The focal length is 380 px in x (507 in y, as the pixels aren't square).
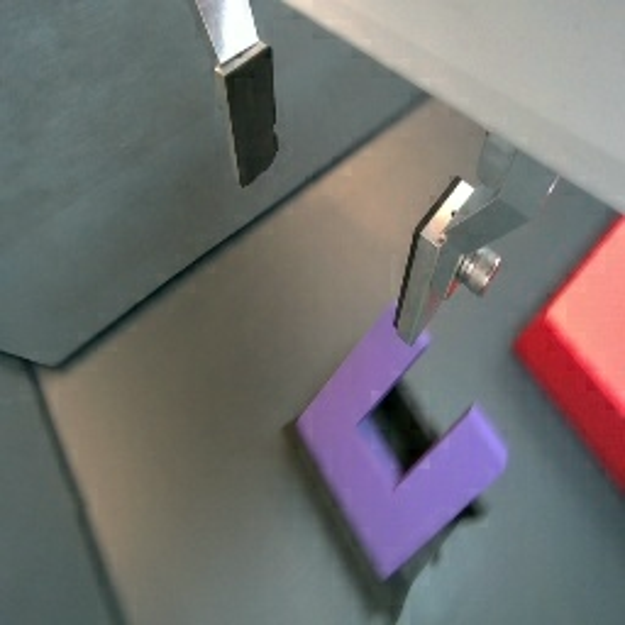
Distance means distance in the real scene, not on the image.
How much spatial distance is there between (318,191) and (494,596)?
0.996ft

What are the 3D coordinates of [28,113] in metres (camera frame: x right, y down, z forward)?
(-0.206, -0.111, 0.280)

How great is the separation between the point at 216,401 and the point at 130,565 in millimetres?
107

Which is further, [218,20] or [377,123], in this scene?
[377,123]

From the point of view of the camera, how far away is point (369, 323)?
1.141 ft

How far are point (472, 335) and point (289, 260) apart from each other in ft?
0.583

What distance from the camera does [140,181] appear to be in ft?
1.051

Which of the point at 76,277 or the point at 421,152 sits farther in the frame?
the point at 421,152

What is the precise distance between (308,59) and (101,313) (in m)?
0.261

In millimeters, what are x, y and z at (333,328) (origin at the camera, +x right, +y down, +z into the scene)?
(25, 11, 344)

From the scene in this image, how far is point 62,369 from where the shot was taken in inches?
12.52

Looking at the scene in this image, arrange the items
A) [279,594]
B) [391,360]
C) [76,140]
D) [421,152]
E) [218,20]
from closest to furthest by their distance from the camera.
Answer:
[218,20]
[391,360]
[279,594]
[76,140]
[421,152]

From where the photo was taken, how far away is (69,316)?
31.0 centimetres

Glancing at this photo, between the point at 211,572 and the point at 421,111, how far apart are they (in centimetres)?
40.9

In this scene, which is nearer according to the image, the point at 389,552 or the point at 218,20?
the point at 218,20

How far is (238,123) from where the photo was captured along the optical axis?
5.70 inches

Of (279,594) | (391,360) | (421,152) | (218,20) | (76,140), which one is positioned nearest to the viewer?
(218,20)

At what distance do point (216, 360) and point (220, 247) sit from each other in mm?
85

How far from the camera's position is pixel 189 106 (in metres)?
0.328

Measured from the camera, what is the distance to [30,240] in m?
0.292

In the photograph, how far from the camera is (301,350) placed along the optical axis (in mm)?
335

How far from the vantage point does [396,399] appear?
0.950 feet

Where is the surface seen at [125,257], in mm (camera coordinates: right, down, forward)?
(-154, -35, 324)
